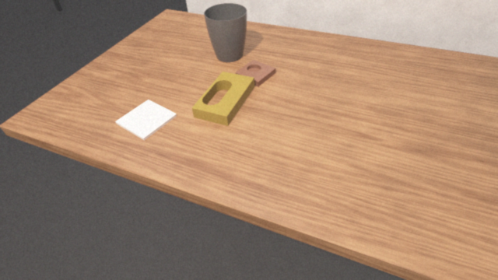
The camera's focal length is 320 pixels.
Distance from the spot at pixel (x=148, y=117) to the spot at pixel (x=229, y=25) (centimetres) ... 27.3
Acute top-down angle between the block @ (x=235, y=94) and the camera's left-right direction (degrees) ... 67
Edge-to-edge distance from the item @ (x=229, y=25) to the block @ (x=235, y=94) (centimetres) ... 7.3
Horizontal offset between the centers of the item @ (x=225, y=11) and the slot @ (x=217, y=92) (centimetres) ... 19.3
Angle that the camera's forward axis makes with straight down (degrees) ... 46
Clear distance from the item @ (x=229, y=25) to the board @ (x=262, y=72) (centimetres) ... 3.9
